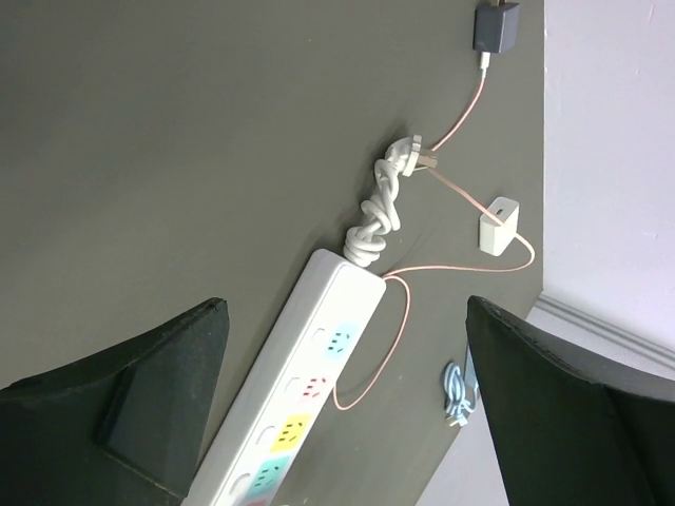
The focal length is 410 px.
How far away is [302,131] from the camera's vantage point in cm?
25.9

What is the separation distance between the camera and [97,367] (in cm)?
8.4

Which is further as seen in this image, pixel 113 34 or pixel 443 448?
pixel 443 448

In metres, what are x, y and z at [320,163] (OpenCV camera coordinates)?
(-0.016, -0.061, 0.281)

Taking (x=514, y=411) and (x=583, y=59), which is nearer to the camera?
(x=514, y=411)

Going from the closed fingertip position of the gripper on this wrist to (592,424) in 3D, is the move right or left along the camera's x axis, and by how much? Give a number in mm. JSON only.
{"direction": "right", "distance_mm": 43}

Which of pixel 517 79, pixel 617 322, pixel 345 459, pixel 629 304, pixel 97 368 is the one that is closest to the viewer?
pixel 97 368

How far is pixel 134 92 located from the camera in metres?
0.181

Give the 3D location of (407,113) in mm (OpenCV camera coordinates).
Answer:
(52, -113, 332)

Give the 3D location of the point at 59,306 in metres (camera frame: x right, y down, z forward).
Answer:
(-0.134, 0.025, 0.192)

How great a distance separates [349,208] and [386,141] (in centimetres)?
6.0

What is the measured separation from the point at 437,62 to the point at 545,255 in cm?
68.8

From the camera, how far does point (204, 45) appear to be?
0.195 m

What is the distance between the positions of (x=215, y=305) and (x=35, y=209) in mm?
99

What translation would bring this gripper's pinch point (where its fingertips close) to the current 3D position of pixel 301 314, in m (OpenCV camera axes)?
(-0.031, 0.025, 0.150)

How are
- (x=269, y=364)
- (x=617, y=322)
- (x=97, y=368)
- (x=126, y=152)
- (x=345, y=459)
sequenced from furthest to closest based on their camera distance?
(x=617, y=322) → (x=345, y=459) → (x=269, y=364) → (x=126, y=152) → (x=97, y=368)

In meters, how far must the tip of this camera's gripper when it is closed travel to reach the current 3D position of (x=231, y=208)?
0.124

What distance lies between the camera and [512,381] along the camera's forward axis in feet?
0.349

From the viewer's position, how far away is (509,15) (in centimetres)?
34.3

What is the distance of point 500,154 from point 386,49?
27.0 cm

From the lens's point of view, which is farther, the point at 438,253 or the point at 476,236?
the point at 476,236

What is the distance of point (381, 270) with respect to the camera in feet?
1.302

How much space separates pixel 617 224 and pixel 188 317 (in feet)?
2.412

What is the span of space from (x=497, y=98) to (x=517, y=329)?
1.301 feet

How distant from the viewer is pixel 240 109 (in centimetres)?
22.2

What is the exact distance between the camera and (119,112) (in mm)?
179

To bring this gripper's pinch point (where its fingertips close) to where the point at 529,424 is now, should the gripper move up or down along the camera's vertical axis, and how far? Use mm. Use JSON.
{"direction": "down", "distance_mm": 21}
